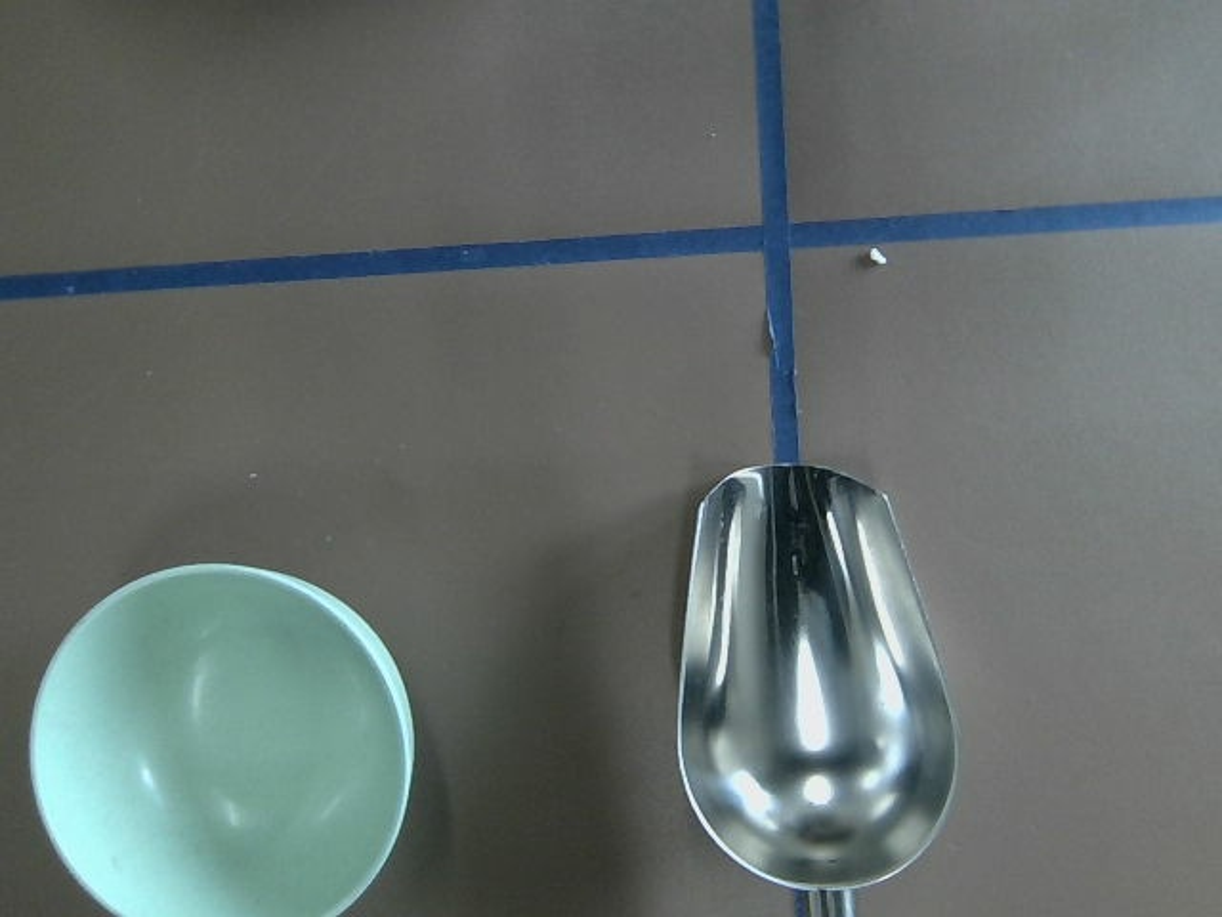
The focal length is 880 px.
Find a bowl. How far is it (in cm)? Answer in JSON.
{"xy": [222, 740], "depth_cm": 35.9}
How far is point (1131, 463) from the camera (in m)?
0.339
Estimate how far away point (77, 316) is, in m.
0.362
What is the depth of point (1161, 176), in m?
0.336
